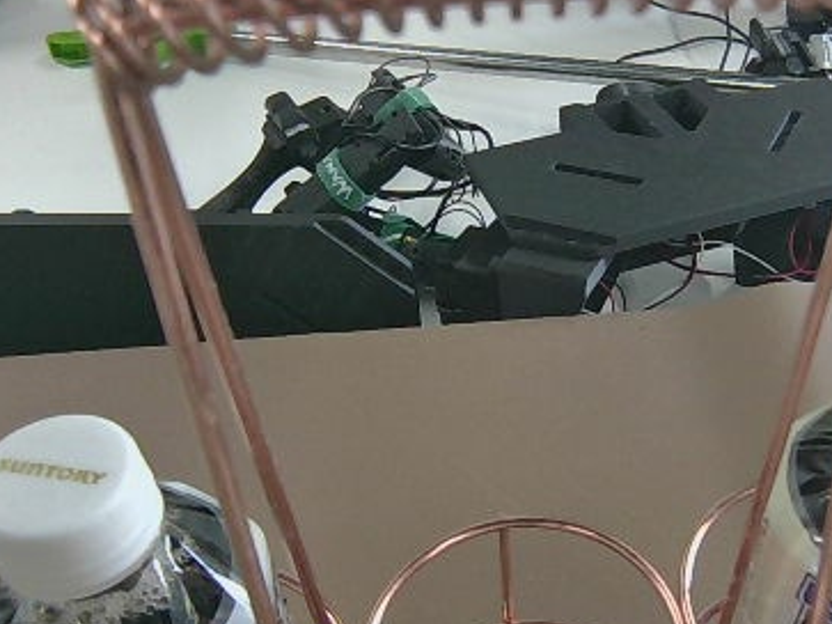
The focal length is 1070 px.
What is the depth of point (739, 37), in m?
0.95
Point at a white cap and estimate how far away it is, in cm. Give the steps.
Location: (65, 503)
Opposite edges: (25, 428), (105, 588)
Apparent span = sqrt((105 - 25)^2 + (588 - 428)^2) = 179 px
Real span: about 3.3 cm
Distance from the camera = focal length * real span / apparent span = 1070 * 3.3 / 179 = 19.7 cm
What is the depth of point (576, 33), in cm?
96.3
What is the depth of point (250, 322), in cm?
56.1
